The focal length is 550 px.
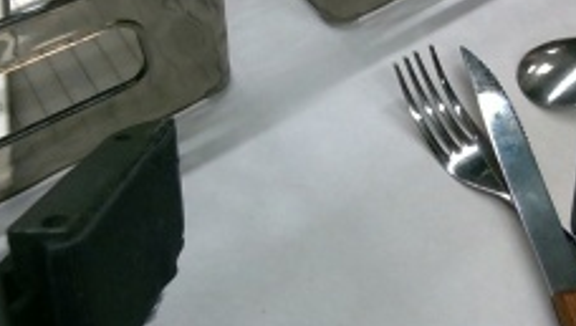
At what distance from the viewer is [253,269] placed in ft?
0.634

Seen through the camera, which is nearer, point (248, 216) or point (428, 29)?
point (248, 216)

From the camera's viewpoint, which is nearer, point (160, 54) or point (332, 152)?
point (160, 54)

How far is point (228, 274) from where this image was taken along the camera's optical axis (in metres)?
0.192

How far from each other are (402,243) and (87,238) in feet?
0.477

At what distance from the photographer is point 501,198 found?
0.666 feet

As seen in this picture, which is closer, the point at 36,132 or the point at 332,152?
the point at 36,132

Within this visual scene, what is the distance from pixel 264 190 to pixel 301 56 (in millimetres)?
67

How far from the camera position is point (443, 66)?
238 mm

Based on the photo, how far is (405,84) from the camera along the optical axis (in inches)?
8.77

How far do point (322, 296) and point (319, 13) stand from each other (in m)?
0.131

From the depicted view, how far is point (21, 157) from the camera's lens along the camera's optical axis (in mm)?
191

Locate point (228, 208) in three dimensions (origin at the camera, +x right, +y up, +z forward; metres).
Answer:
(-0.021, -0.016, 0.204)

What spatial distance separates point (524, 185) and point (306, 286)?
88 mm

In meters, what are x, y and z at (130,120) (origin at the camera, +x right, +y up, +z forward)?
(-0.058, 0.016, 0.207)

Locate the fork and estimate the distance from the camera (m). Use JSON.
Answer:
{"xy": [445, 122], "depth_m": 0.218}

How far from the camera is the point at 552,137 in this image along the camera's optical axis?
219 mm

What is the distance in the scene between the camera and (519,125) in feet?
0.694
